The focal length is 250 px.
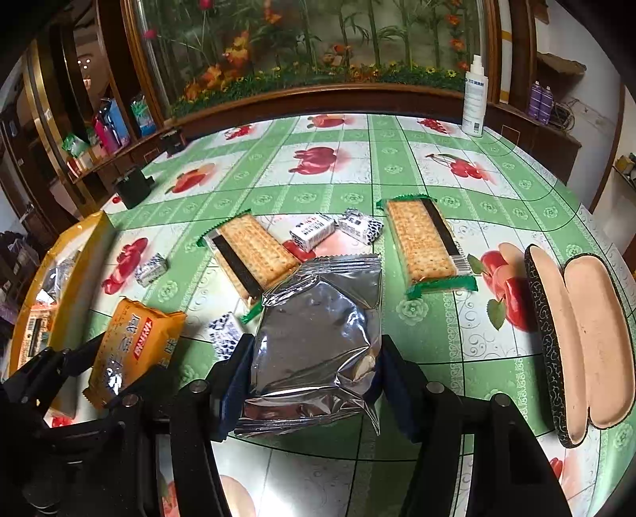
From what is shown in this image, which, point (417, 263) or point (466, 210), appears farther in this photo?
point (466, 210)

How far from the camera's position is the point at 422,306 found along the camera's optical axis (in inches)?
6.06

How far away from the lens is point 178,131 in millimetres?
449

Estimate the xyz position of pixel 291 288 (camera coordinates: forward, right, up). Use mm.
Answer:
(125, -12, -8)

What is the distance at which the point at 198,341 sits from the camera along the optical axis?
15.9 cm

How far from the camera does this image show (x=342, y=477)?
0.313 feet

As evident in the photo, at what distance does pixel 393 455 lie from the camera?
0.325 feet

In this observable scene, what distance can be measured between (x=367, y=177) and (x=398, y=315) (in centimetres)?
17.9

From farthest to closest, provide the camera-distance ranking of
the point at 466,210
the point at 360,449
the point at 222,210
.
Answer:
the point at 222,210
the point at 466,210
the point at 360,449

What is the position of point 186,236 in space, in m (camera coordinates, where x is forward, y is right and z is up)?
(0.241, -0.141, 0.042)

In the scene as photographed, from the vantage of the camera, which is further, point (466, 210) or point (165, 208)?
point (165, 208)

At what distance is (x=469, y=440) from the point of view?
93mm

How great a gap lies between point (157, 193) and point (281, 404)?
40.9 centimetres

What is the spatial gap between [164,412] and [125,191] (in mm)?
407

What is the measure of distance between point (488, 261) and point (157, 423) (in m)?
0.24

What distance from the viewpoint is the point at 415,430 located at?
0.06 meters

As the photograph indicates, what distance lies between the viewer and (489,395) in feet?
0.35
